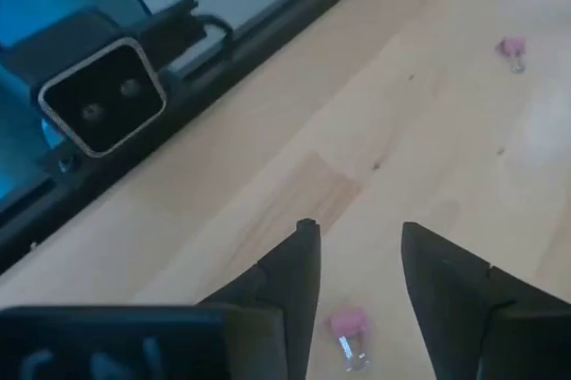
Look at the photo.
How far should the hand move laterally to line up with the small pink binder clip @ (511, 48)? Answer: Something like 11.3 cm to the right.
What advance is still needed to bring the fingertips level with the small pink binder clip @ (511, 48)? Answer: About 15.8 cm along the axis.
